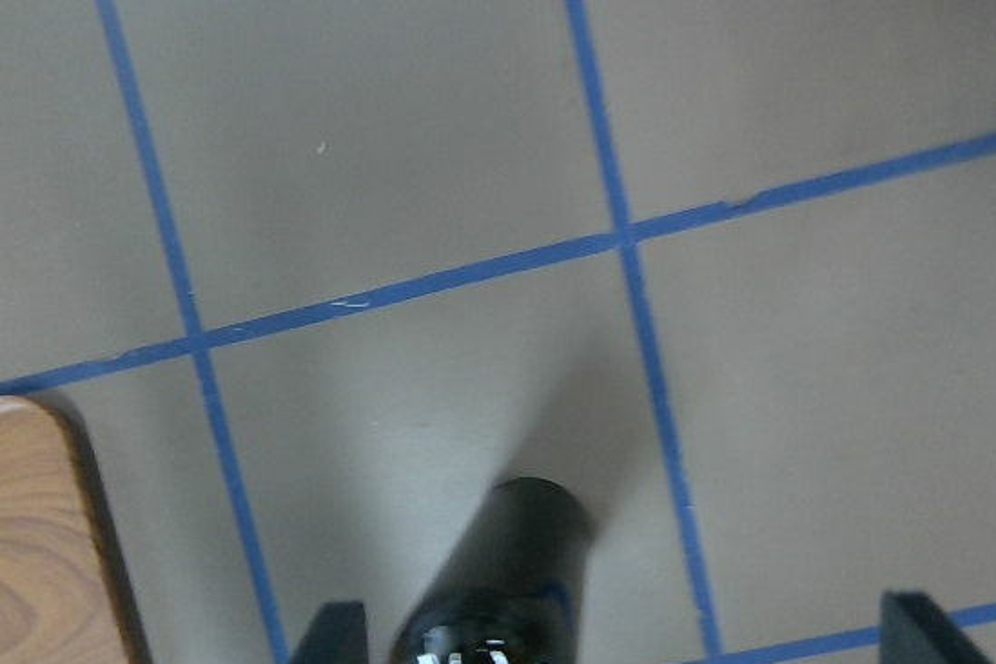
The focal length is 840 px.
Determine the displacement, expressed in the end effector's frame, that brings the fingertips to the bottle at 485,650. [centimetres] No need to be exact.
left by 4 cm / down by 8 cm / forward by 13 cm
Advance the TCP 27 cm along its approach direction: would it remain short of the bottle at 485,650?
no
